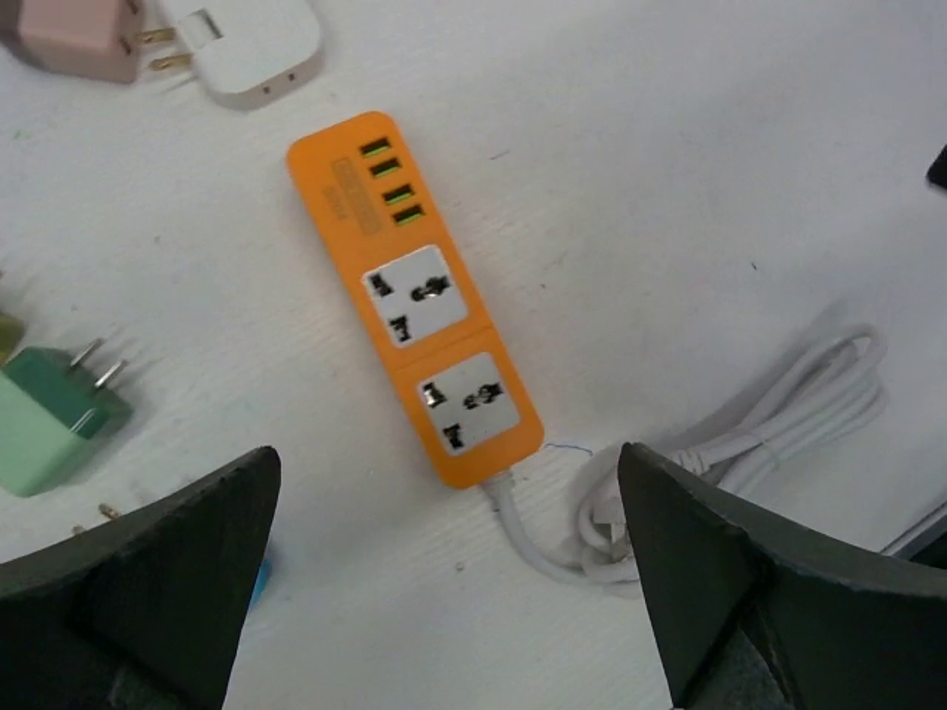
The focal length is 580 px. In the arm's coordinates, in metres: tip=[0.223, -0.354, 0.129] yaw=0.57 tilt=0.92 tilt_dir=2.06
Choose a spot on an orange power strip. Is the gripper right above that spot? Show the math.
Orange power strip: pixel (357, 176)
Where the gripper would land: (436, 435)
Offset right in the image ≈ -0.034 m
Offset up in the image ≈ 0.105 m
Image right, in the arm's axes = (cos(yaw), sin(yaw)) = (cos(0.57), sin(0.57)) = (0.842, 0.540)
Image up, in the arm's axes = (-sin(yaw), cos(yaw)) = (-0.540, 0.842)
Move = offset right · image right + offset up · image up = -0.034 · (0.842, 0.540) + 0.105 · (-0.540, 0.842) = (-0.085, 0.070) m
New position = tip + move = (0.223, -0.354) + (-0.085, 0.070) = (0.138, -0.284) m
Length of the move = √((-0.085)² + 0.070²) = 0.110 m
Lined up (within 0.02 m)? 0.110 ≥ 0.02, so no
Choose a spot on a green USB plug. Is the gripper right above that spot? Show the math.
Green USB plug: pixel (61, 410)
Where the gripper would land: (436, 435)
Offset right in the image ≈ -0.142 m
Offset up in the image ≈ 0.009 m
Image right, in the arm's axes = (cos(yaw), sin(yaw)) = (cos(0.57), sin(0.57)) = (0.842, 0.540)
Image up, in the arm's axes = (-sin(yaw), cos(yaw)) = (-0.540, 0.842)
Move = offset right · image right + offset up · image up = -0.142 · (0.842, 0.540) + 0.009 · (-0.540, 0.842) = (-0.124, -0.069) m
New position = tip + move = (0.223, -0.354) + (-0.124, -0.069) = (0.099, -0.423) m
Length of the move = √((-0.124)² + (-0.069)²) = 0.142 m
Lined up (within 0.02 m)? 0.142 ≥ 0.02, so no
